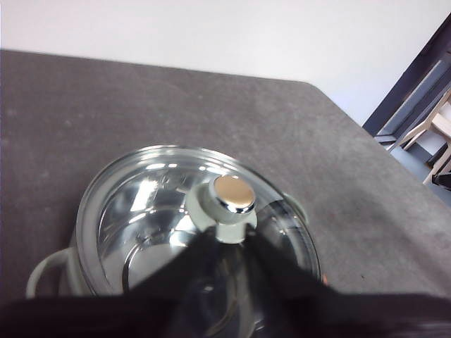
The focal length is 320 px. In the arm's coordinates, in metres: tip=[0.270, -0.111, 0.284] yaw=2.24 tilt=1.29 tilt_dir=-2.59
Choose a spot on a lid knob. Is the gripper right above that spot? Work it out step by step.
Lid knob: pixel (227, 201)
Spot straight below the gripper: below the image
Offset right in the image ≈ 0.029 m
Offset up in the image ≈ 0.111 m
Image right, in the arm's axes = (cos(yaw), sin(yaw)) = (cos(2.24), sin(2.24)) = (-0.620, 0.784)
Image up, in the arm's axes = (-sin(yaw), cos(yaw)) = (-0.784, -0.620)
Move = offset right × image right + offset up × image up = 0.029 × (-0.620, 0.784) + 0.111 × (-0.784, -0.620) = (-0.105, -0.046) m
Target = tip + move = (0.270, -0.111) + (-0.105, -0.046) = (0.165, -0.157) m
Length of the move = √((-0.105)² + (-0.046)²) = 0.115 m
Lined up (within 0.02 m)? 0.115 ≥ 0.02, so no
